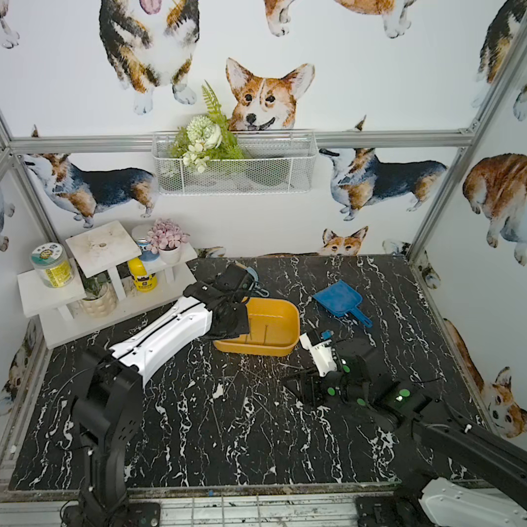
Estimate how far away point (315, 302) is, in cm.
112.3
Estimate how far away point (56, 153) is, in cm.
98.2
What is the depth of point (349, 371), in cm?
63.3
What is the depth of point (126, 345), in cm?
52.7
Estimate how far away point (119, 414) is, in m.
0.482
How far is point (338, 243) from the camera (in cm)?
125.5
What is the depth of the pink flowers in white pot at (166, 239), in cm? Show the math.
Physical size: about 9.4 cm
Edge pixels: (156, 254), (177, 224)
Size in the image = sqrt((177 - 156)^2 + (254 - 224)^2) = 37 px
Focal length: about 370 px
Depth = focal length * physical size / size in the image = 370 * 9.4 / 37 = 94.0 cm
